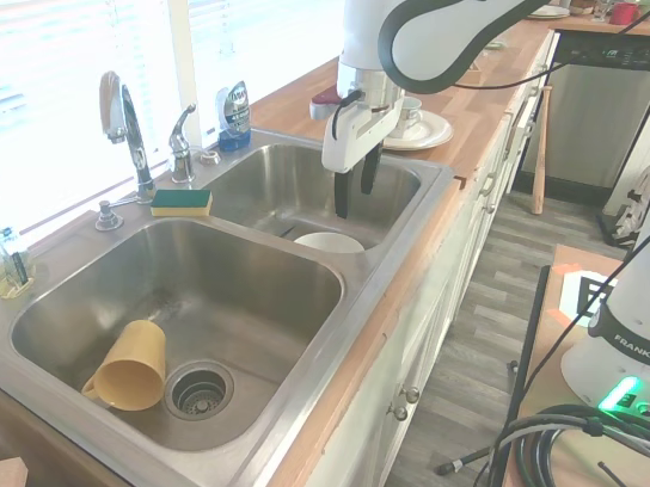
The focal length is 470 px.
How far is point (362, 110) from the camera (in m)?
0.623
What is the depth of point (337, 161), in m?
0.625
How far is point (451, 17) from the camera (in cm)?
46.3
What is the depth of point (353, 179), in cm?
68.9
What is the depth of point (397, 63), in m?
0.503
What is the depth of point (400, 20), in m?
0.487
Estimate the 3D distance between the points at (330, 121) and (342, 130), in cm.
2.1
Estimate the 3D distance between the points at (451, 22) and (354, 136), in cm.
19.0
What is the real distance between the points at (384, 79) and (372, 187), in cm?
21.2
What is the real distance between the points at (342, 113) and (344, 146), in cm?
4.1
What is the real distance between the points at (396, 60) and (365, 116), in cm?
13.3
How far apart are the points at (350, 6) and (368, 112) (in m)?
0.134
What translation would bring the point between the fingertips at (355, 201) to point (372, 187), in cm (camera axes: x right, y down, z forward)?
3.1, -2.2, 1.8
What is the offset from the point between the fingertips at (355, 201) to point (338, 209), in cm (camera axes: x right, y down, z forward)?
-3.2, 1.5, -3.5
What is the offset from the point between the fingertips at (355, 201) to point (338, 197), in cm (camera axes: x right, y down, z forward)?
-3.4, -0.3, -5.0
